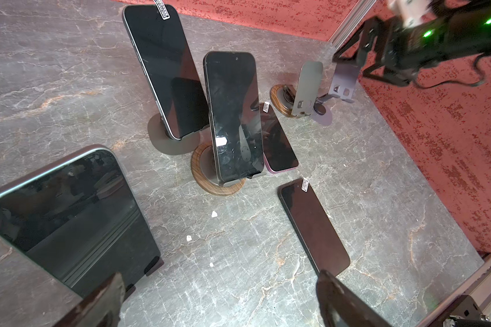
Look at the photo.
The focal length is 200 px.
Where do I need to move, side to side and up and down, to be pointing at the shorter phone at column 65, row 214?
99 millimeters to the left, 8 millimeters up
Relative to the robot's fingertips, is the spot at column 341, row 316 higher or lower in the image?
lower
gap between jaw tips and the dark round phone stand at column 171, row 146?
245 millimeters
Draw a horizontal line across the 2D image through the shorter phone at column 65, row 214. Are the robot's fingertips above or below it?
below
